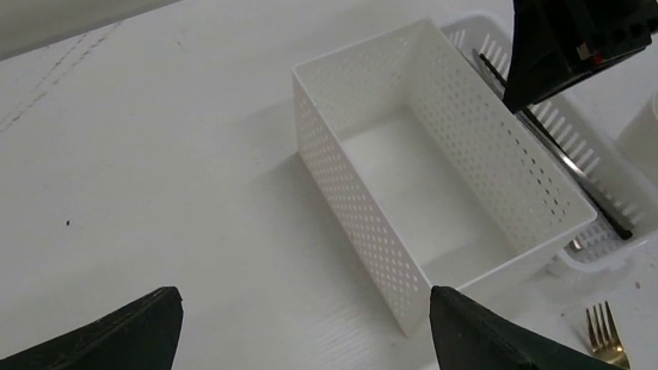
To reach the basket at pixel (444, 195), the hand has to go right.
